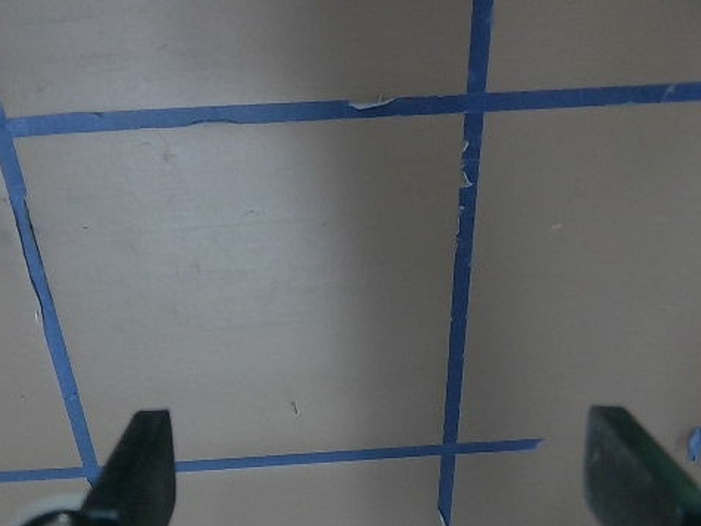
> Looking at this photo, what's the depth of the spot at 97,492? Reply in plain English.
The camera is separated from the spot at 97,492 by 0.109 m.
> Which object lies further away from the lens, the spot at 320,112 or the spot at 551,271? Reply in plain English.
Seen from the camera, of the spot at 320,112 and the spot at 551,271 the further one is the spot at 551,271.
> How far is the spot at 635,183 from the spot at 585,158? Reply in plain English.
The actual distance between the spot at 635,183 and the spot at 585,158 is close to 0.034 m.
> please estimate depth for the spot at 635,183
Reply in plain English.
The spot at 635,183 is at a depth of 0.379 m.
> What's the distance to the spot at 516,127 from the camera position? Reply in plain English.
The spot at 516,127 lies at roughly 0.357 m from the camera.
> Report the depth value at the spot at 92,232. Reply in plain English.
The spot at 92,232 sits 0.365 m from the camera.
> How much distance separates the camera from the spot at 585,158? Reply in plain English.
From the lens, the spot at 585,158 is about 0.369 m away.
